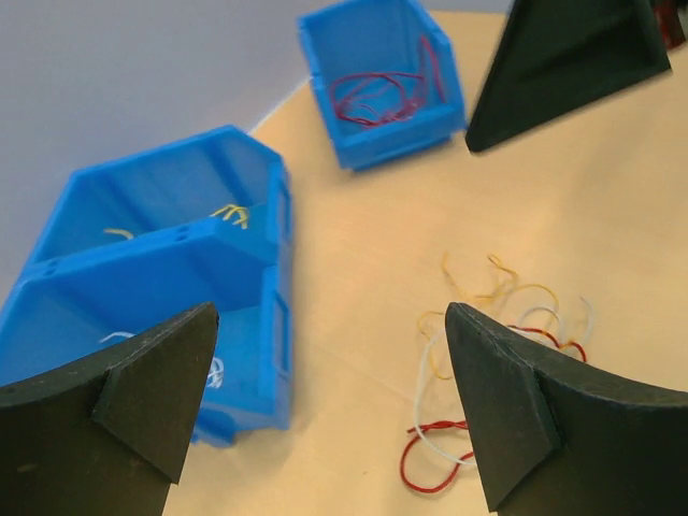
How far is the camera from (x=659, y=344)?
0.310 m

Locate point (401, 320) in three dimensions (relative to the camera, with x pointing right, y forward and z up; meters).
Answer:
(0.049, 0.381, -0.051)

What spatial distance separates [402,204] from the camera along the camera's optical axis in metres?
0.465

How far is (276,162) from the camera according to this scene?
0.479 meters

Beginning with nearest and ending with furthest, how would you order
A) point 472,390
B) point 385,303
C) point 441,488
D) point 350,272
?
point 472,390, point 441,488, point 385,303, point 350,272

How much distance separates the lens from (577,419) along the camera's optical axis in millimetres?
67

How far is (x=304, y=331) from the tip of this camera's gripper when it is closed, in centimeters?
25.9

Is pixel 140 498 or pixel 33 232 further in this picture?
pixel 33 232

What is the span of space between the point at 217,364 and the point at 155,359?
0.314m

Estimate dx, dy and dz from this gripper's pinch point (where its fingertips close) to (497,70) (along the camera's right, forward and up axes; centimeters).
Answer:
(7.0, 2.9, 9.9)

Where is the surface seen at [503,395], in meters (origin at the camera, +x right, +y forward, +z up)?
(0.037, 0.098, -0.031)

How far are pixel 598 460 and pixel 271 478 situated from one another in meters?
0.317

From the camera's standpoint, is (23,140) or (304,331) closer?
(304,331)

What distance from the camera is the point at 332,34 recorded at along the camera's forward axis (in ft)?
1.927

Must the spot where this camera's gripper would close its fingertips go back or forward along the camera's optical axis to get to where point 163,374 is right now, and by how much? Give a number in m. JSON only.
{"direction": "back", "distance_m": 0.042}

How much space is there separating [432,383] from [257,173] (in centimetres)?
30.5

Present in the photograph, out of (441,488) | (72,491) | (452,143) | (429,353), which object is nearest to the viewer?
(72,491)

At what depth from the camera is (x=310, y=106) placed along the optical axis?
0.637 meters

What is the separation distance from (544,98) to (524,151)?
0.318m

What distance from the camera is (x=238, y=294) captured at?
41.4 cm

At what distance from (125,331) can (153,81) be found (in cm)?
30.4

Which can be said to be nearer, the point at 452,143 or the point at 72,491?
the point at 72,491

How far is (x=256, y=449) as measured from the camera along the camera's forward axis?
0.346 m

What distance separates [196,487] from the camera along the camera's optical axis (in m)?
0.341

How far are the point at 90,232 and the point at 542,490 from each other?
0.516 m

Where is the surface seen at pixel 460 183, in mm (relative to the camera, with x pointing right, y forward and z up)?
(124, 461, 88)

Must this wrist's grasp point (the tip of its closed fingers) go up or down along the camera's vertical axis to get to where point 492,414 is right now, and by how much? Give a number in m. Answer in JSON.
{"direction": "down", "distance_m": 0.022}
